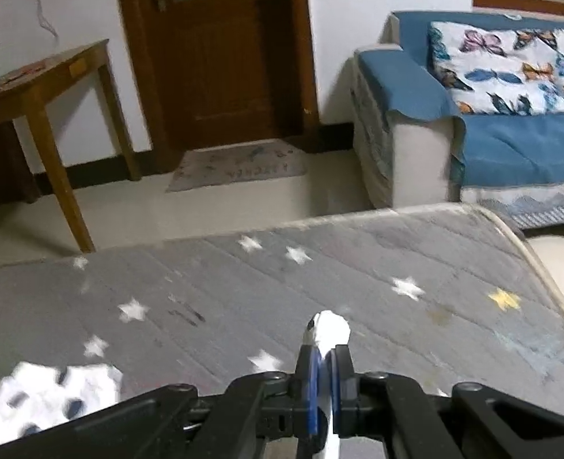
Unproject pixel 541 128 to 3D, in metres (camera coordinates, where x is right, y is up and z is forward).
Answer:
(0.941, 0.387, 1.334)

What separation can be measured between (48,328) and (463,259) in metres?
0.402

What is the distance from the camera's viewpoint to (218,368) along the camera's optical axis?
306mm

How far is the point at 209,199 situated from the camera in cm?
189.4

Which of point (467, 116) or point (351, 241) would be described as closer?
point (351, 241)

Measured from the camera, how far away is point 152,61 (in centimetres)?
194.7

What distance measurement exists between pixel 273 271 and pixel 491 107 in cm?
143.5

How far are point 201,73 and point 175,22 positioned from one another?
0.316 metres

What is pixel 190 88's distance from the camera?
7.150 ft

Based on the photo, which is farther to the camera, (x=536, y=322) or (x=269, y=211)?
(x=269, y=211)

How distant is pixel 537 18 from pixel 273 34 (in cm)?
130.5

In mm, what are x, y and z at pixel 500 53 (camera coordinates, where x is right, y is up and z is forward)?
(917, 772, 1549)

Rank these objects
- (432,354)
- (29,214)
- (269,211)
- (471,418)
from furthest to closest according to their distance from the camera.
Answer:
(29,214) → (269,211) → (432,354) → (471,418)

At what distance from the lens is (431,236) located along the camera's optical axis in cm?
39.9

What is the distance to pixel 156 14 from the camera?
6.331 feet

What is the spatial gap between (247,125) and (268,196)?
64.0 centimetres

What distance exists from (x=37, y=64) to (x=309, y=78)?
1.270 metres

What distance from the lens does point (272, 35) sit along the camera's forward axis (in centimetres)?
202.9

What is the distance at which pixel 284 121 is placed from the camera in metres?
2.279

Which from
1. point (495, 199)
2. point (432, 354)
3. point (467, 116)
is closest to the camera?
point (432, 354)

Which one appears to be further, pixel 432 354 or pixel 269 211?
pixel 269 211

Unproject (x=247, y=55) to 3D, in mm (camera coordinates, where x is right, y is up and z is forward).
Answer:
(-192, 903, 2090)

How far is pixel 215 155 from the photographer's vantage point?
225.6cm
